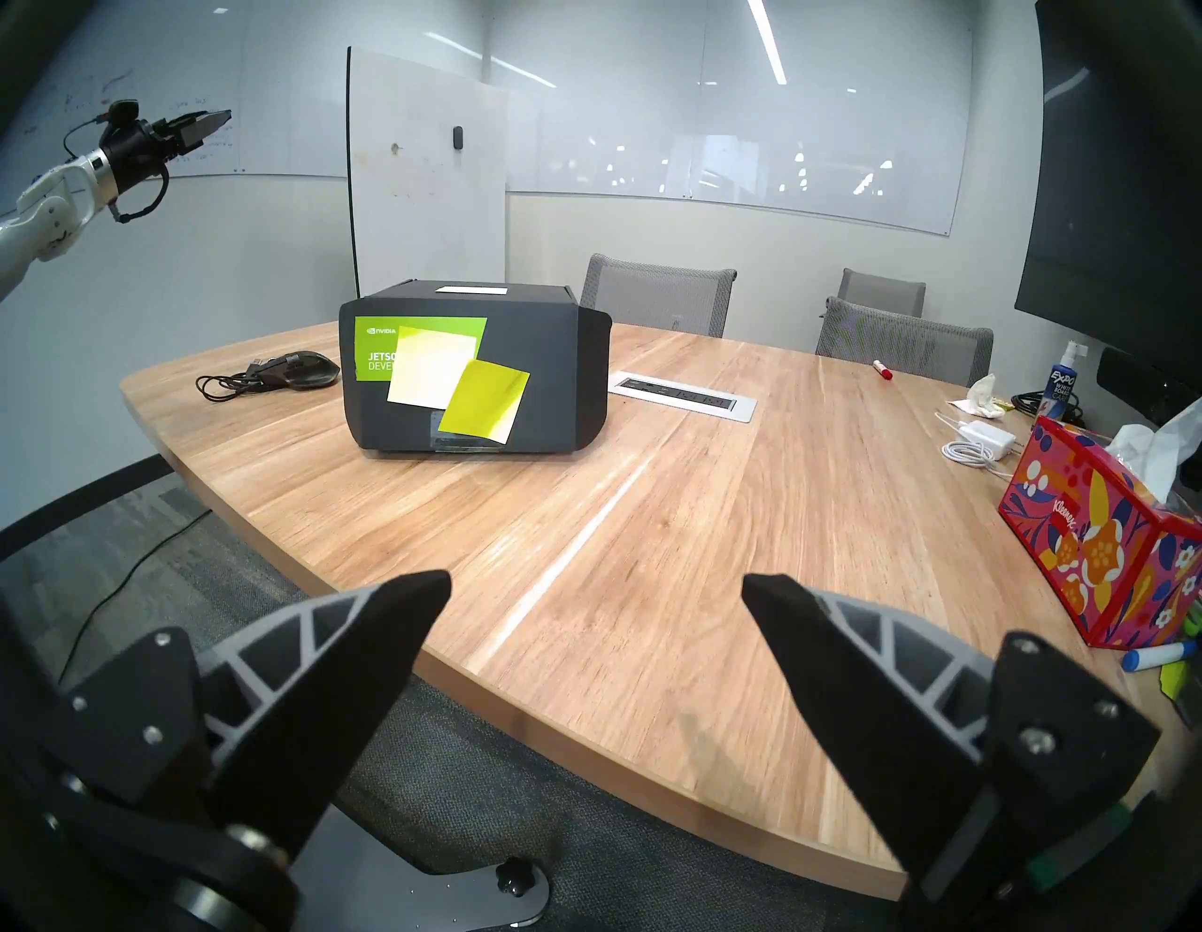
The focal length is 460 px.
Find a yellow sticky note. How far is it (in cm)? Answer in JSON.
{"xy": [486, 399], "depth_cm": 45.4}
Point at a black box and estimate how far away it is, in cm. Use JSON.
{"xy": [548, 337], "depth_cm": 45.3}
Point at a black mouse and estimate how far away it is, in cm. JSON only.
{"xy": [298, 370], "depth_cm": 63.0}
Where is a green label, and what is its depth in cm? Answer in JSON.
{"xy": [373, 331], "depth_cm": 43.6}
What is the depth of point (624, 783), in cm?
21.3
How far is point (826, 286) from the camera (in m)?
2.50
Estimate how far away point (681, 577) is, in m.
0.34
